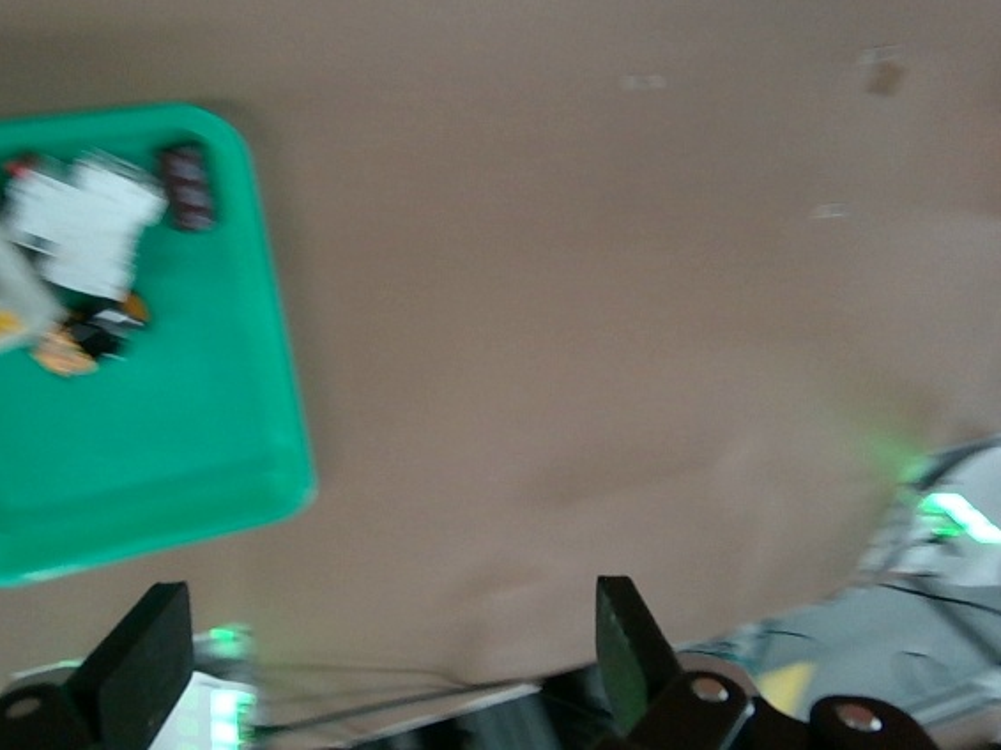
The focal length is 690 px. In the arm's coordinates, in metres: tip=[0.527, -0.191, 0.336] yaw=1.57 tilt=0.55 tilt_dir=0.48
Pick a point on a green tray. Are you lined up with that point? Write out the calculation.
Green tray: pixel (101, 469)
Spot straight below the gripper: (276, 159)
Offset right in the image ≈ -0.164 m
Offset up in the image ≈ -0.220 m
Image right, in the arm's axes = (cos(yaw), sin(yaw)) = (cos(1.57), sin(1.57)) = (0.001, 1.000)
Image up, in the arm's axes = (-sin(yaw), cos(yaw)) = (-1.000, 0.001)
Move = offset right × image right + offset up × image up = -0.164 × (0.001, 1.000) + (-0.220) × (-1.000, 0.001) = (0.220, -0.164) m
Goal = tip + move = (0.527, -0.191) + (0.220, -0.164) = (0.747, -0.355) m
Distance to move = √(0.220² + (-0.164)²) = 0.274 m
Lined up (within 0.02 m)? 0.274 ≥ 0.02, so no
